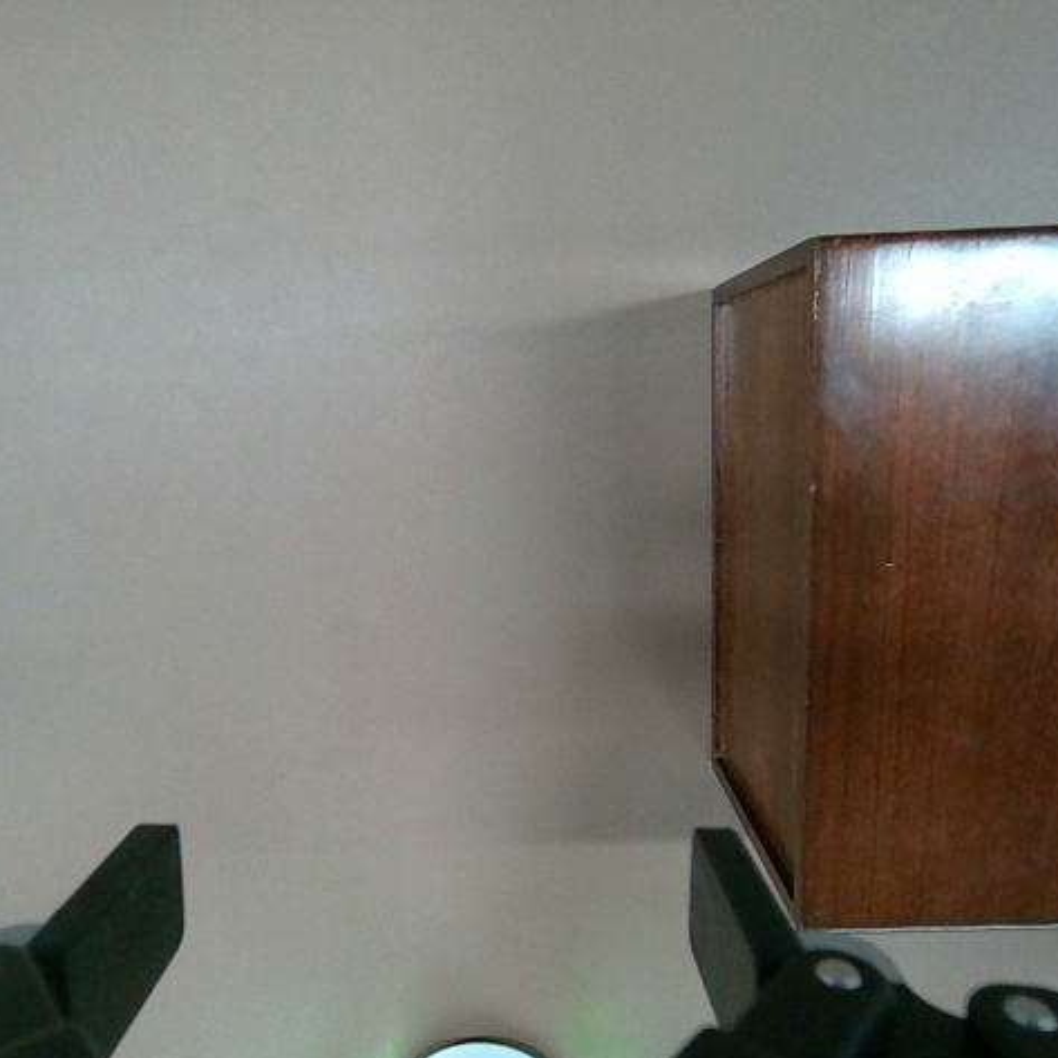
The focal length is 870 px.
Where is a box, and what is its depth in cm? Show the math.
Position in the image: (965, 571)
Edges: (955, 233), (955, 922)
Apparent size = 922 − 233 = 689 px
True size ≈ 33.5 cm
Distance = focal length × true size / apparent size = 870 × 33.5 / 689 = 42.3 cm
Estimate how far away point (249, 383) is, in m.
0.613
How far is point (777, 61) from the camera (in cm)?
56.4
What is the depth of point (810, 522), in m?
0.408
